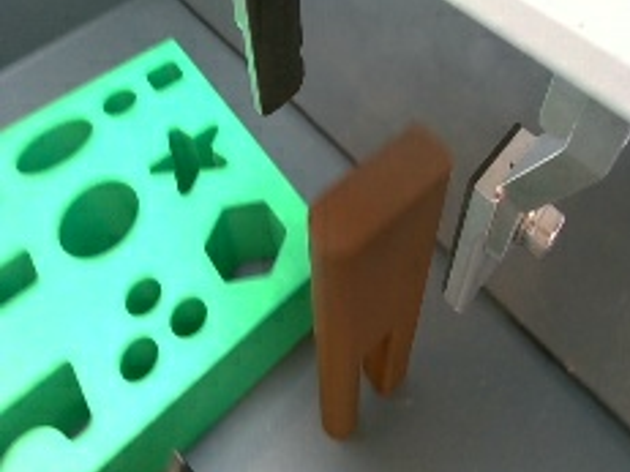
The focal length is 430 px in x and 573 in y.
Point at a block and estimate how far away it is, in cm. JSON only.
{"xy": [375, 230], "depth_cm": 15.4}
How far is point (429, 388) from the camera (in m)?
0.286
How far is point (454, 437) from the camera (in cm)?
27.2
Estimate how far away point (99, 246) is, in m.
0.324
